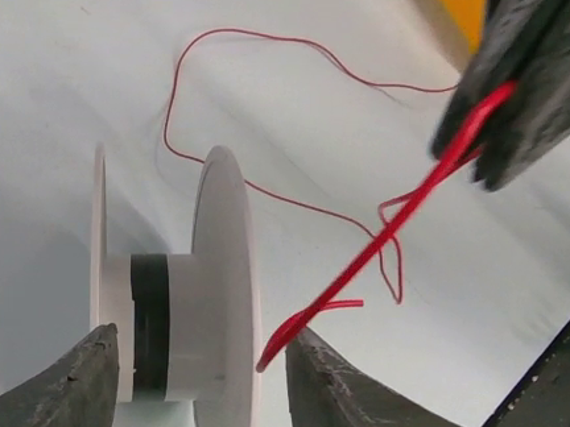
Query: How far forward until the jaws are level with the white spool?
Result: 9.2 cm.
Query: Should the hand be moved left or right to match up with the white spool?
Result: Left.
